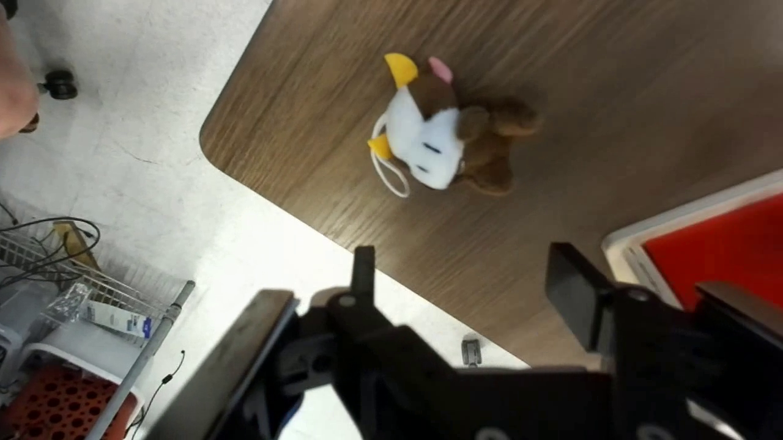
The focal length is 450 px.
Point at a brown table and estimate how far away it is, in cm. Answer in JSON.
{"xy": [318, 91], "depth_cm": 20.9}
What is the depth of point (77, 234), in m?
1.195
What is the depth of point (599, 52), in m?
0.188
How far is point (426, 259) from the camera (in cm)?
25.9
